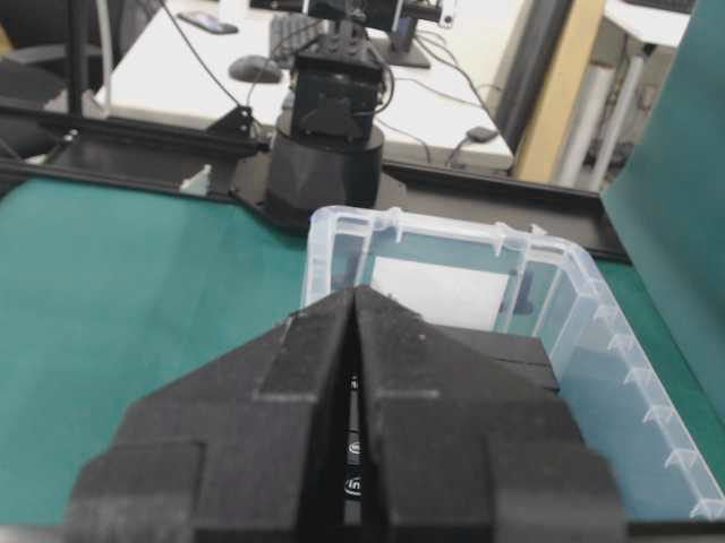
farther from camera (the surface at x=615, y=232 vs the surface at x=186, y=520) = The surface at x=615, y=232.
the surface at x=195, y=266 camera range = 701 millimetres.
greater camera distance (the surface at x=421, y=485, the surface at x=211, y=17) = The surface at x=211, y=17.
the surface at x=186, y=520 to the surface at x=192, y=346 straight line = 528 millimetres.
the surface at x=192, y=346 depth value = 592 millimetres.
